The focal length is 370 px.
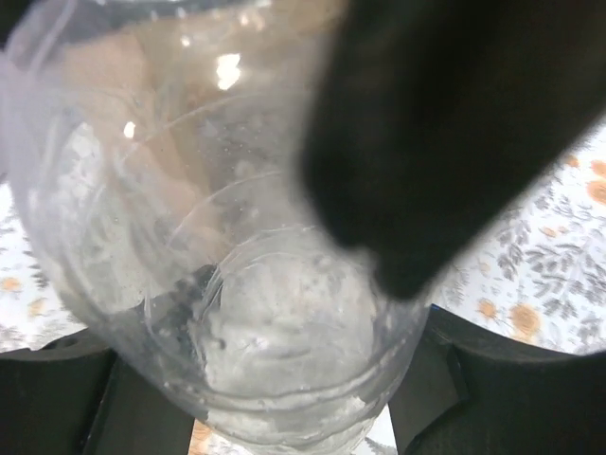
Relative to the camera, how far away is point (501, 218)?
438 millimetres

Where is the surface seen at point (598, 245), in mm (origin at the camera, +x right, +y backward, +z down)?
(350, -424, 16)

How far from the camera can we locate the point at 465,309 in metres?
0.381

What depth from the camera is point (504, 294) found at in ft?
1.281

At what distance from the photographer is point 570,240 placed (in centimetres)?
42.5

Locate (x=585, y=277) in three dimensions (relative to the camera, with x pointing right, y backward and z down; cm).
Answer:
(31.9, -40.3, 5.1)

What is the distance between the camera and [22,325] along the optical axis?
35.8cm

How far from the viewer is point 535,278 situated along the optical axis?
1.314ft

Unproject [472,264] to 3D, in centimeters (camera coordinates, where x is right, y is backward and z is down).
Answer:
(19.5, -40.6, 3.7)

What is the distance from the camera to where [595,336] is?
14.60 inches

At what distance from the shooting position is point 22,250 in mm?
397

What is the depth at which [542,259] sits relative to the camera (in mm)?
412
